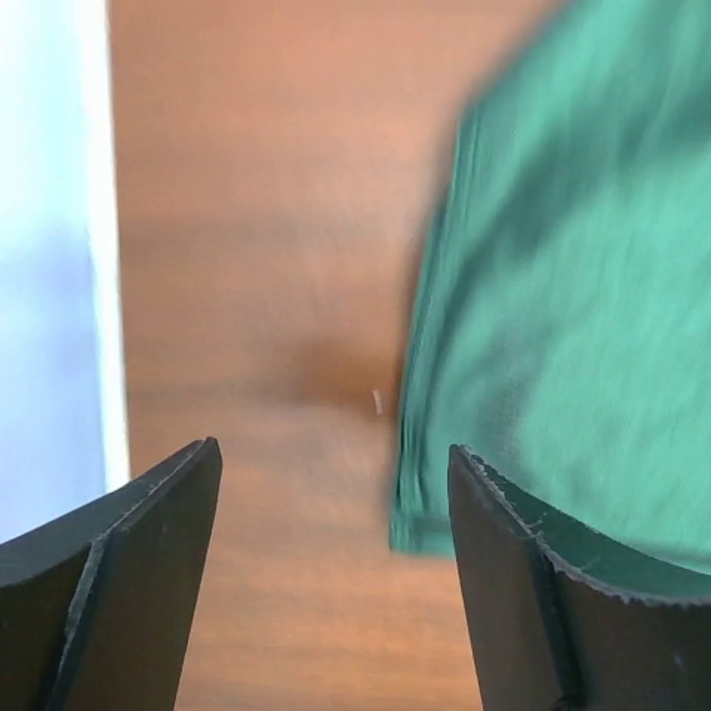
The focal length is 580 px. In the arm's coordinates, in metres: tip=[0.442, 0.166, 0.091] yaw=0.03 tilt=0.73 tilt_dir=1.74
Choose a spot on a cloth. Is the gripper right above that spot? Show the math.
Cloth: at (618, 336)
Spot straight below the gripper: (362, 401)
Offset right in the image ≈ 0.092 m
Offset up in the image ≈ 0.027 m
Image right, in the arm's axes = (cos(yaw), sin(yaw)) = (cos(0.03), sin(0.03)) = (1.000, 0.030)
Image up, in the arm's axes = (-sin(yaw), cos(yaw)) = (-0.030, 1.000)
Move = offset right · image right + offset up · image up = 0.092 · (1.000, 0.030) + 0.027 · (-0.030, 1.000) = (0.091, 0.030) m
New position = tip + move = (0.442, 0.166) + (0.091, 0.030) = (0.533, 0.196) m
Length of the move = √(0.091² + 0.030²) = 0.096 m
Lined up (within 0.02 m)? 0.096 ≥ 0.02, so no
